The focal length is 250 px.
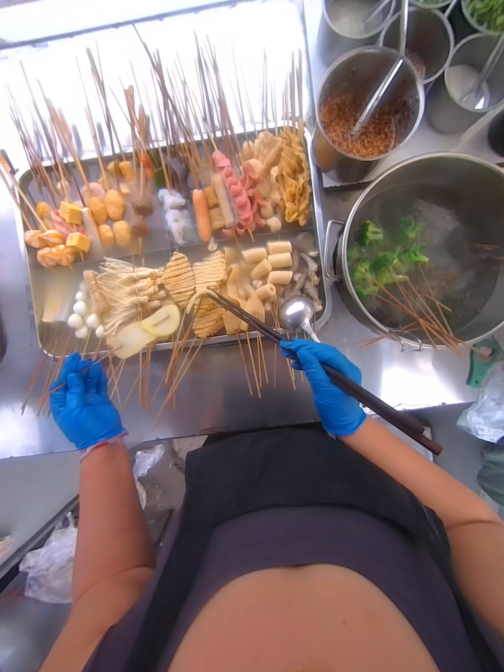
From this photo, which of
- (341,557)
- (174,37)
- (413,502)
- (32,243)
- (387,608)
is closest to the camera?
(387,608)

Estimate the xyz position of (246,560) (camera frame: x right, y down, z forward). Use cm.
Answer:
(-0.4, 18.1, 20.2)

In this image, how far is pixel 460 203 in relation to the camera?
1.437 feet

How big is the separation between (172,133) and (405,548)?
661 millimetres

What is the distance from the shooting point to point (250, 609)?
176 mm

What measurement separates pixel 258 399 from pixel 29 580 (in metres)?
1.302

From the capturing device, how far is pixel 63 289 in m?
0.509

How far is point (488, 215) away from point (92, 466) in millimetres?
736

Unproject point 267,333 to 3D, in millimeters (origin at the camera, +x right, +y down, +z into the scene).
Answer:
(23, -4, 377)

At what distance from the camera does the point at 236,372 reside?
1.660 feet

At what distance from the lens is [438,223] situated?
463 millimetres

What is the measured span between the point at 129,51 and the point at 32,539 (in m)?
1.415

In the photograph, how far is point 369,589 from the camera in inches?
6.99

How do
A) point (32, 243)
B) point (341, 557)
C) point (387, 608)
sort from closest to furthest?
1. point (387, 608)
2. point (341, 557)
3. point (32, 243)

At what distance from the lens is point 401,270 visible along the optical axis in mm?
473

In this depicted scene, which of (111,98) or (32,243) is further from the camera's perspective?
(32,243)

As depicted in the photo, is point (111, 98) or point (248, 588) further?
point (111, 98)

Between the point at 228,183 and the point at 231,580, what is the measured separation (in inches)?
20.53

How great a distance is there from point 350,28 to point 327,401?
0.626 meters

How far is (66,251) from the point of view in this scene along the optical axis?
491mm

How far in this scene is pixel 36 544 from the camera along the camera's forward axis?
904 mm

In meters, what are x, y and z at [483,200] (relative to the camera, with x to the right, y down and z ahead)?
(0.383, -0.224, 0.415)

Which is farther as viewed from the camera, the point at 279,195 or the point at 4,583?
the point at 4,583
